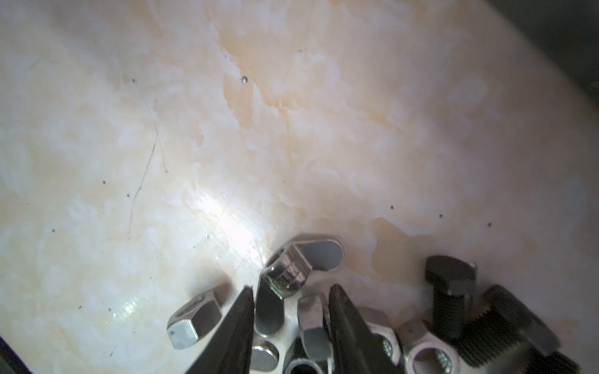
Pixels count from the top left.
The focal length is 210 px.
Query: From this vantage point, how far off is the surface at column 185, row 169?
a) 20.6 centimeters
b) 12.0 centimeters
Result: b) 12.0 centimeters
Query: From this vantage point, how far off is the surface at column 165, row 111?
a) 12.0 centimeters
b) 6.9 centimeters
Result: a) 12.0 centimeters
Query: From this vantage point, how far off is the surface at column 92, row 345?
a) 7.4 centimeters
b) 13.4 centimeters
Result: b) 13.4 centimeters
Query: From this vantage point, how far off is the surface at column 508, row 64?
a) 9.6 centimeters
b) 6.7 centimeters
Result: a) 9.6 centimeters
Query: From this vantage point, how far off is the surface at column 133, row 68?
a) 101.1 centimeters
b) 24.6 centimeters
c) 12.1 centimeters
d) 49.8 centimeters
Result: c) 12.1 centimeters
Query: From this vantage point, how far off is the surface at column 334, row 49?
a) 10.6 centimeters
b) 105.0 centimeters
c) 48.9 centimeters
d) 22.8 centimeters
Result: a) 10.6 centimeters
